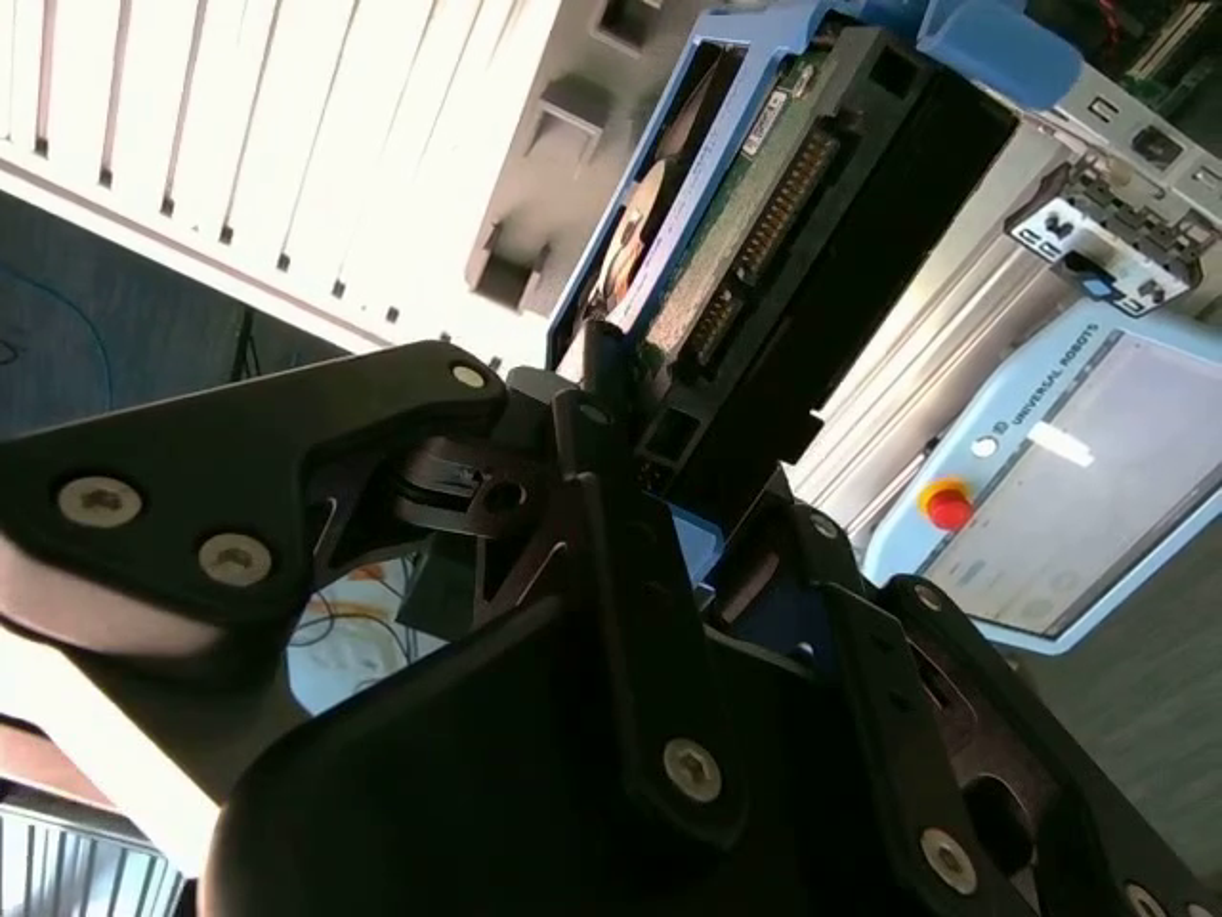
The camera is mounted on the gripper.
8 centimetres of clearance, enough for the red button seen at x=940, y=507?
Yes.
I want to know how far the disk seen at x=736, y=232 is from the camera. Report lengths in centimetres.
Approx. 11.9 centimetres.
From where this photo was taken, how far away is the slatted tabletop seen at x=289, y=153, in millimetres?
Approx. 477 millimetres.
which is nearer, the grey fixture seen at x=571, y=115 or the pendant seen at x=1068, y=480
The grey fixture.
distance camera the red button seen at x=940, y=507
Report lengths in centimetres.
Approx. 53.4 centimetres.
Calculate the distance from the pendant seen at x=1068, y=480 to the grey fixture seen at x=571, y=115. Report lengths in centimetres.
Approx. 42.8 centimetres.
